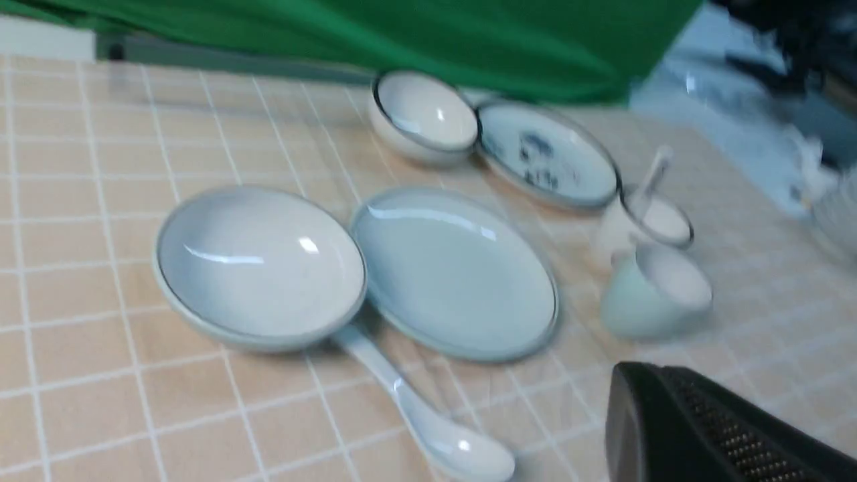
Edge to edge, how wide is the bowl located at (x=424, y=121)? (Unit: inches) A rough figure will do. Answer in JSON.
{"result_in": 4}
